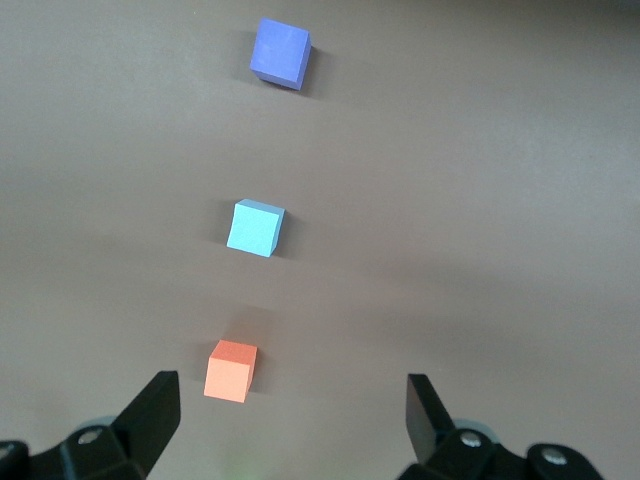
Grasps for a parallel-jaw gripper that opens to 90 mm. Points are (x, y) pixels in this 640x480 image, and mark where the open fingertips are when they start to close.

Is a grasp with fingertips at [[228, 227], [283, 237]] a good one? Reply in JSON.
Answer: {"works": true}

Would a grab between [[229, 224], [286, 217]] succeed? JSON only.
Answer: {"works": true}

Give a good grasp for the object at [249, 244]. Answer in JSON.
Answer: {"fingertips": [[229, 219], [284, 233]]}

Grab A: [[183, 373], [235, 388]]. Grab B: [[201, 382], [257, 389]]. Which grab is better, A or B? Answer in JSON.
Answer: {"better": "B", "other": "finger_hits_object"}

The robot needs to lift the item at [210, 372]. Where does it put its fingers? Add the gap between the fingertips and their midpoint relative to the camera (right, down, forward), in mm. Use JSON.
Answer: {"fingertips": [[205, 364], [258, 374]], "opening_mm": 81, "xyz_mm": [-139, 196, 590]}

